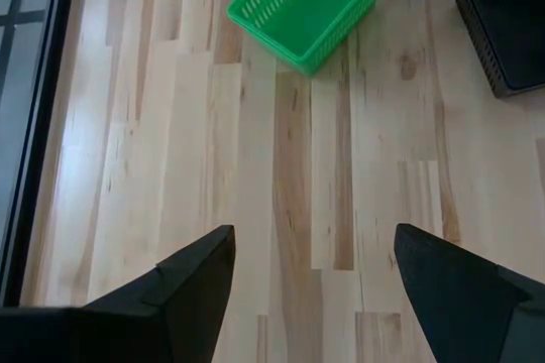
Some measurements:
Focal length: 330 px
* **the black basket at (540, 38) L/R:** right
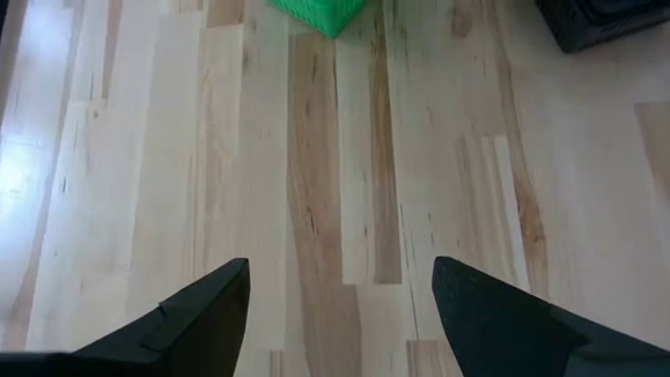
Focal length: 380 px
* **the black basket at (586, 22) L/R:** right
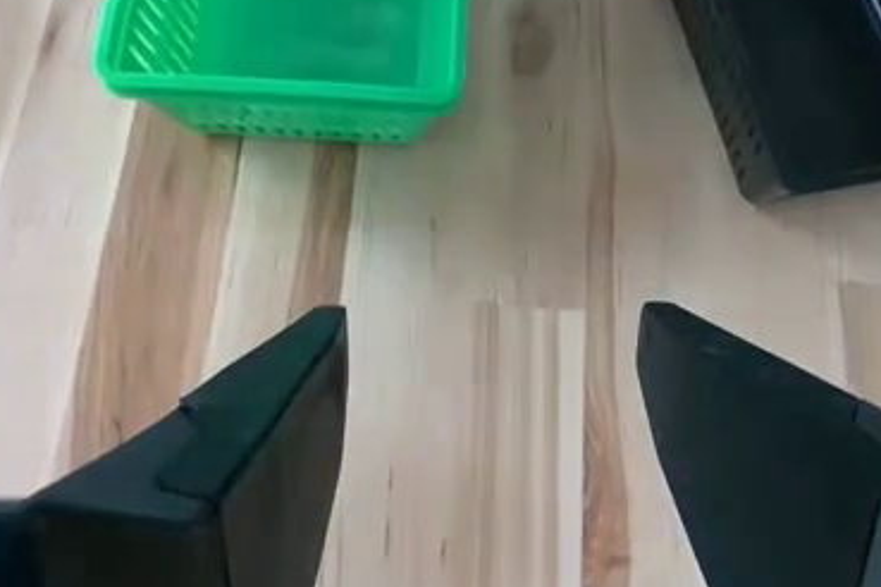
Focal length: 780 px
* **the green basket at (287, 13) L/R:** left
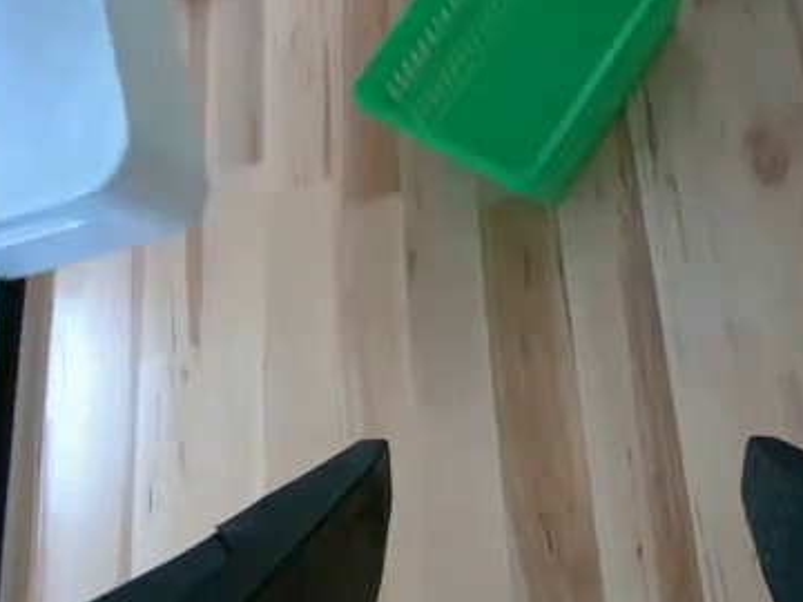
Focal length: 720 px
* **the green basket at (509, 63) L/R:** left
